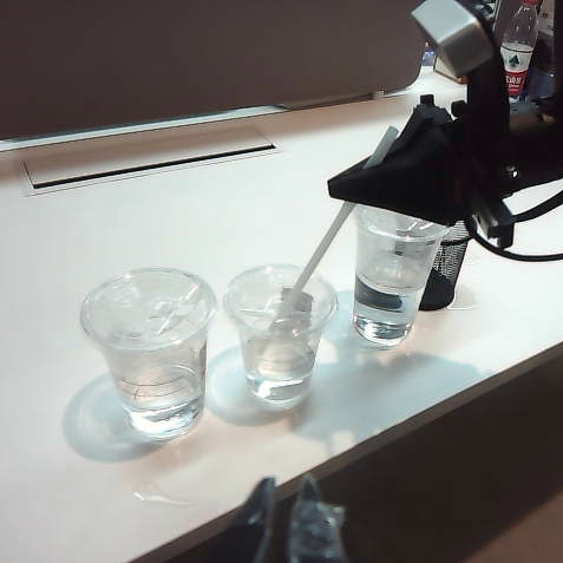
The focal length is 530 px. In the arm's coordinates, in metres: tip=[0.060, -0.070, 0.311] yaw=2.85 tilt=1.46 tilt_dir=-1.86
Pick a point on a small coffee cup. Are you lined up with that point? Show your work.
Small coffee cup: pixel (280, 342)
Spot straight below the gripper: below the image
Error right in the image ≈ -0.033 m
Error up in the image ≈ 0.284 m
Image right, in the arm's axes = (cos(yaw), sin(yaw)) = (cos(2.85), sin(2.85)) = (-0.958, 0.287)
Image up, in the arm's axes = (-sin(yaw), cos(yaw)) = (-0.287, -0.958)
Move = error right × image right + error up × image up = -0.033 × (-0.958, 0.287) + 0.284 × (-0.287, -0.958) = (-0.050, -0.282) m
Target = tip + move = (0.060, -0.070) + (-0.050, -0.282) = (0.010, -0.352) m
Distance to move = √((-0.050)² + (-0.282)²) = 0.286 m
Lined up (within 0.02 m)? 0.286 ≥ 0.02, so no
